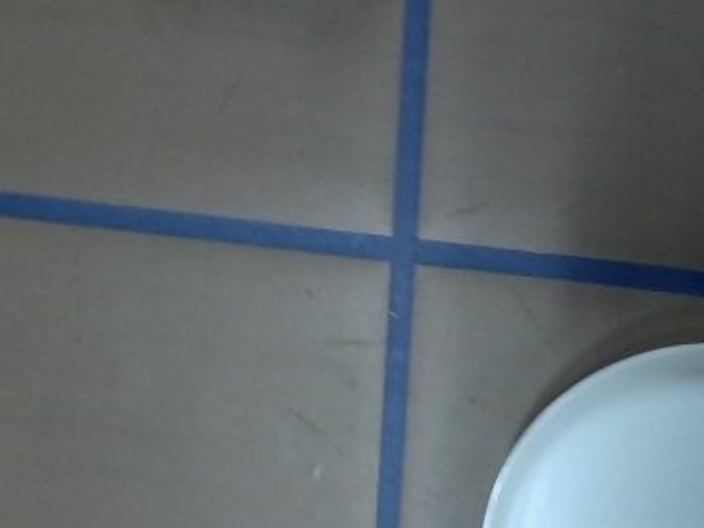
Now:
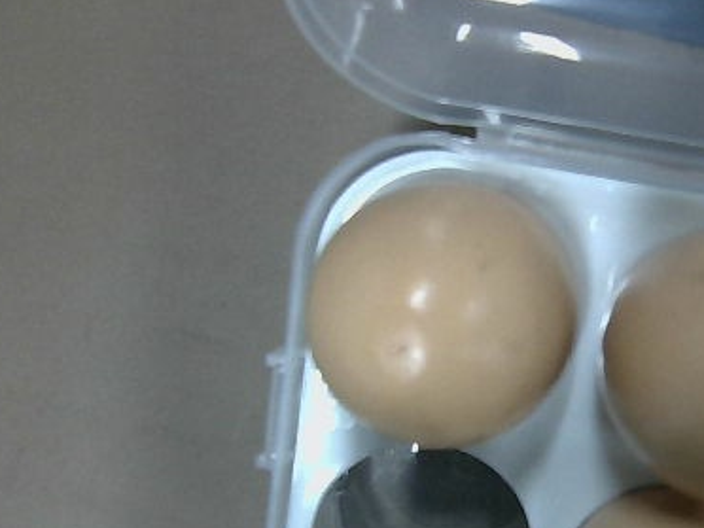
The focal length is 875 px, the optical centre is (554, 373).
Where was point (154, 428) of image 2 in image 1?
out of view
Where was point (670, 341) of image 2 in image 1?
out of view
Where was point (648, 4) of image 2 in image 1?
out of view
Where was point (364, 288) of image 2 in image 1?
out of view
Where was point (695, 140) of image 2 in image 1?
out of view
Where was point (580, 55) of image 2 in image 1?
out of view
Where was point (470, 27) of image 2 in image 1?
out of view
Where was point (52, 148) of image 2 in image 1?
out of view
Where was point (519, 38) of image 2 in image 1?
out of view
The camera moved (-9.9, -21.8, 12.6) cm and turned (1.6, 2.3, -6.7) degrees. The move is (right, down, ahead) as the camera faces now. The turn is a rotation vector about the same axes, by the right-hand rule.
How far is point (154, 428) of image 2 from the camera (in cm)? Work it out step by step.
Same point in image 1: out of view, so can't triangulate
Estimated depth ≈ 18.9 cm
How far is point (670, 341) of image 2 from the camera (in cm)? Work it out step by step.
Same point in image 1: out of view, so can't triangulate
Estimated depth ≈ 13.0 cm
